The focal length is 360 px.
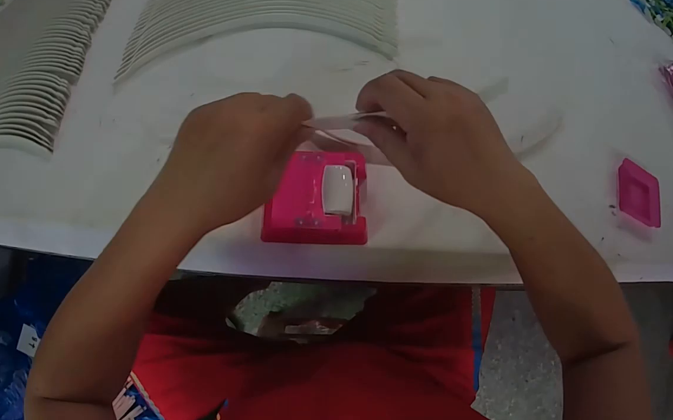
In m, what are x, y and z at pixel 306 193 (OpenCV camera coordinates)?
(-0.031, -0.017, 0.376)

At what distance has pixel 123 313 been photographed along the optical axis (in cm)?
23.1

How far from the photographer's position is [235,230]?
379 mm

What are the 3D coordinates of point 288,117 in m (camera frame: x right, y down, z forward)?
(-0.034, -0.068, 0.259)

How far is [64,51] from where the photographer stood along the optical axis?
42.8 centimetres

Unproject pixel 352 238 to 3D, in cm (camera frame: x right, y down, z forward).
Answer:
(1.7, 3.0, 38.3)

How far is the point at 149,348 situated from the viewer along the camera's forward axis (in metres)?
0.479

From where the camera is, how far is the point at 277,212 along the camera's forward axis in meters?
0.368

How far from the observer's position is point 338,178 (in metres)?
0.387

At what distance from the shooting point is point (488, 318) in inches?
21.24

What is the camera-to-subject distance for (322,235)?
1.227 ft

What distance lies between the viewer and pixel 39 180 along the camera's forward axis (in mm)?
386

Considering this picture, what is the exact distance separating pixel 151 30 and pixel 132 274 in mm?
413
